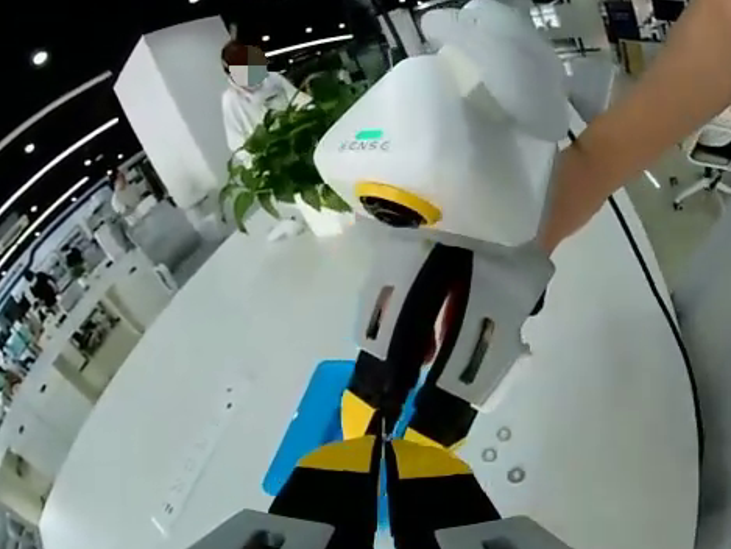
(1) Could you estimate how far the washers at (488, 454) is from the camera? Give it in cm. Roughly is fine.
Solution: around 26 centimeters
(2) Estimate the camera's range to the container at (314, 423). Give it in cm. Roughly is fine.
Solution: around 35 centimeters
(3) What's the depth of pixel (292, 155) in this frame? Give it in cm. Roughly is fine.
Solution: around 60 centimeters
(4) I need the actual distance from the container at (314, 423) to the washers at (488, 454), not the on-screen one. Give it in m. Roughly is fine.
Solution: around 0.19 meters
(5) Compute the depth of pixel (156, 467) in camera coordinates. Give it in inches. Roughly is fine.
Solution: around 16 inches
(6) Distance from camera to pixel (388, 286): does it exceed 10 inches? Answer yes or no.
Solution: no
